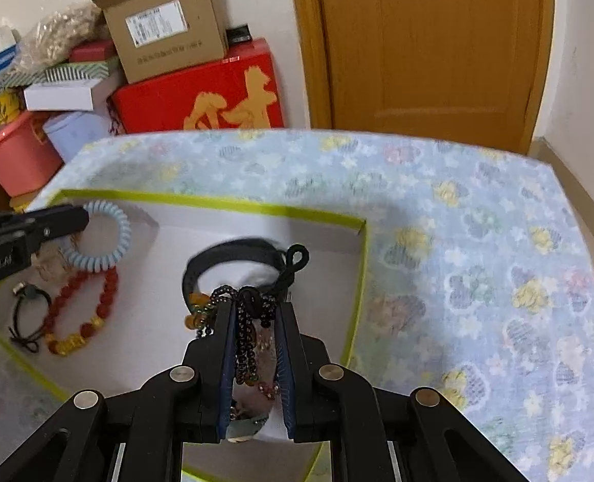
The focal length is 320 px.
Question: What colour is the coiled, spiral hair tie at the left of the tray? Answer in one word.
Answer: Blue

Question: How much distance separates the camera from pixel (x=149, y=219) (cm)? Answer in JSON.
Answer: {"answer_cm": 23.0}

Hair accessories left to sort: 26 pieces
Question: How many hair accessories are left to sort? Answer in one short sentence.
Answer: There are 26 pieces left to sort.

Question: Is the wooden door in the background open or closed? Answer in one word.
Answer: Closed

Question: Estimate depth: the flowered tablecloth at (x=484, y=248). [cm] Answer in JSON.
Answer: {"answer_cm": 19.3}

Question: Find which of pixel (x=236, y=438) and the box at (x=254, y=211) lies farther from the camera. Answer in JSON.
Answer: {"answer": "box at (x=254, y=211)"}

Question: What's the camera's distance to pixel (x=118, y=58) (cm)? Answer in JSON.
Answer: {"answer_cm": 55.3}

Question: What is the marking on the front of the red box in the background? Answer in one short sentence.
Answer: It has golden-orange figures printed on it.

